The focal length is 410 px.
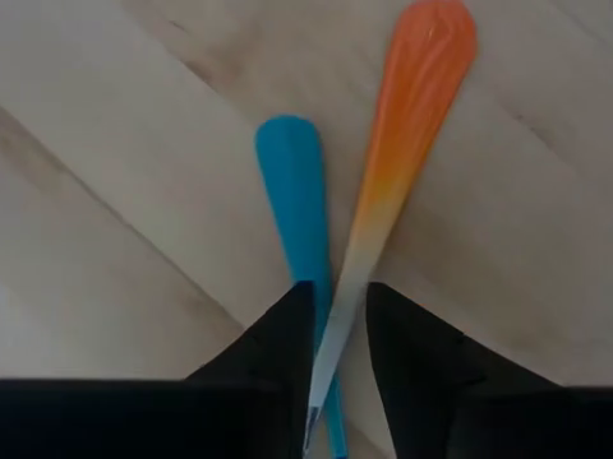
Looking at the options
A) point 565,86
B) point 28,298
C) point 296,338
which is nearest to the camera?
point 296,338

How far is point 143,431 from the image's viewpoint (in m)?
0.035

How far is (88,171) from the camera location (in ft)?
0.409

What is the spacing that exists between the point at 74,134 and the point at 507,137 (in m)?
0.125

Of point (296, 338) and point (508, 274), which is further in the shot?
point (508, 274)

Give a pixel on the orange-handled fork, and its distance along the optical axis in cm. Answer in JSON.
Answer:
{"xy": [410, 121], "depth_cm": 11.0}

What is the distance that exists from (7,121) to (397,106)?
117mm

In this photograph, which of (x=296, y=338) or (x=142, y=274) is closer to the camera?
(x=296, y=338)

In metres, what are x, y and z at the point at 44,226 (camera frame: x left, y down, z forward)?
(0.082, -0.001, 0.128)

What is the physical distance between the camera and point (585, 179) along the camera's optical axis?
0.110 m

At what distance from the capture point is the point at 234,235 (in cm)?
12.1

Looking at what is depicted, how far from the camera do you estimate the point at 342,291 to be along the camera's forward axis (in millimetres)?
117

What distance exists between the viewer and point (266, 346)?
0.225 ft

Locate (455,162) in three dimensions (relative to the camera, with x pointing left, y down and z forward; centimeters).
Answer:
(-4.1, -1.8, 11.3)

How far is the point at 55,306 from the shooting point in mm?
130

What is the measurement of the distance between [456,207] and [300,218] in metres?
0.043

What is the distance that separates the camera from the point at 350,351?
121 millimetres

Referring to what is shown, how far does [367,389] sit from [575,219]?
7.5 centimetres
